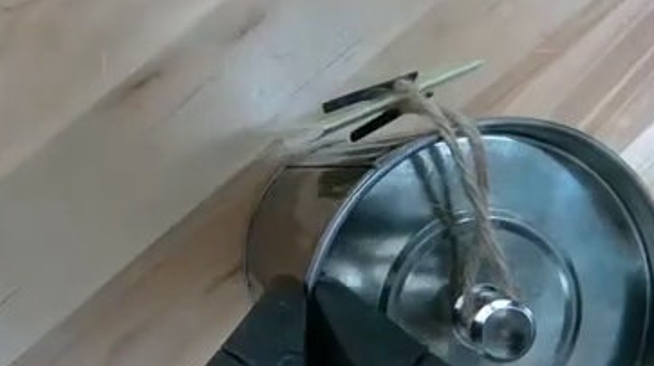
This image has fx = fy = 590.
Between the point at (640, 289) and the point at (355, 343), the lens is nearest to the point at (355, 343).
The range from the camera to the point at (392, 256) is 116 mm.
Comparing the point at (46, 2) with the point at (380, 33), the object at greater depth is the point at (380, 33).
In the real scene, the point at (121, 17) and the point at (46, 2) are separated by 21 mm, point to point.
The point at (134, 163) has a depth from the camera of 168 mm.
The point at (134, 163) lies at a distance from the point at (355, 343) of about 113 mm.
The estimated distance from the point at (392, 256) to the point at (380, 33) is 97 mm.
